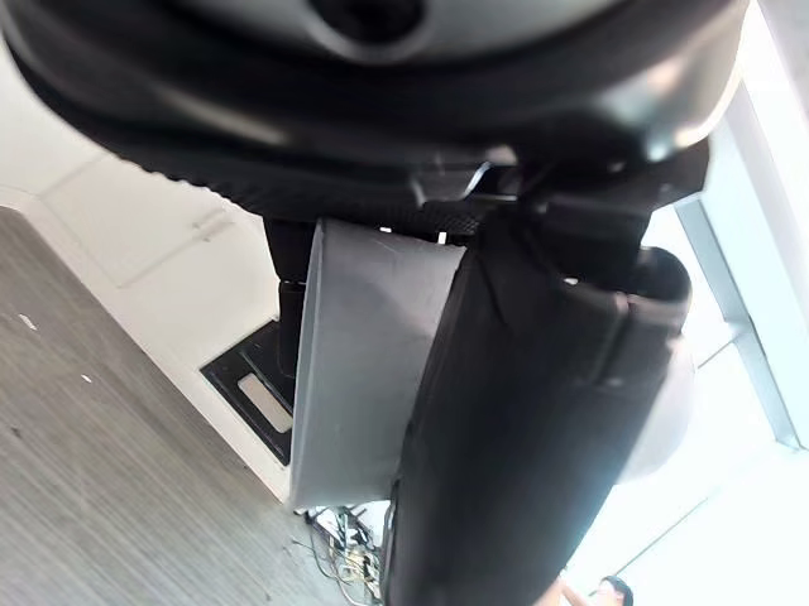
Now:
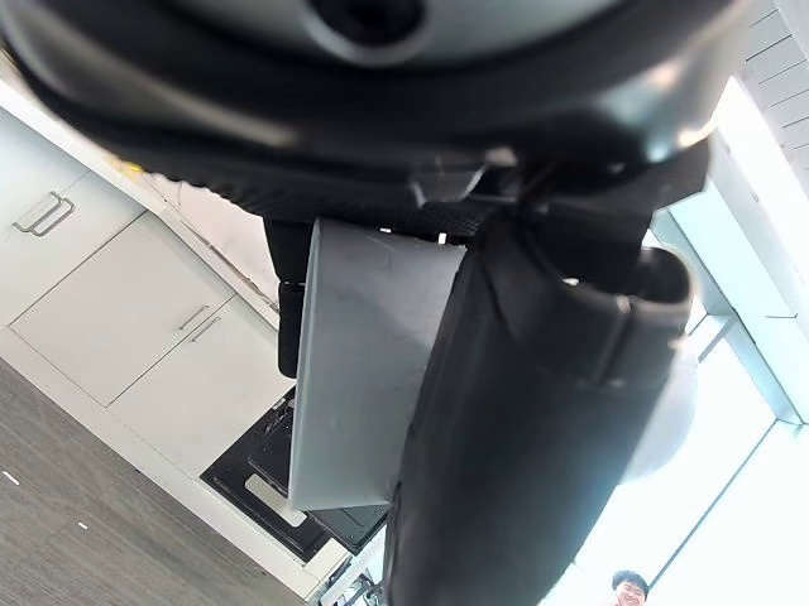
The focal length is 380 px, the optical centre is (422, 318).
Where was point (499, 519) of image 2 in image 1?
on the gripper
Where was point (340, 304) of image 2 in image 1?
moved
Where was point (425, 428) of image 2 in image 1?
on the gripper
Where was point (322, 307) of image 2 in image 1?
moved
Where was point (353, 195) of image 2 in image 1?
on the gripper
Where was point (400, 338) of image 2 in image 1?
moved
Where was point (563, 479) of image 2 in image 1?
on the gripper
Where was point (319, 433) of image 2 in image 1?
moved
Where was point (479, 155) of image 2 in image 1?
on the gripper
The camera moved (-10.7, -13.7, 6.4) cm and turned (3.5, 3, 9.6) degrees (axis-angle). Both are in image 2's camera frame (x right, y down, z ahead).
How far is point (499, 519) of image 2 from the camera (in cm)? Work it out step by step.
In image 1: it moves with the camera, so can't triangulate
Depth ≈ 6.1 cm
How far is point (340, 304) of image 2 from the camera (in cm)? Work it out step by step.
In image 1: it moved, so can't triangulate
Depth ≈ 8.7 cm
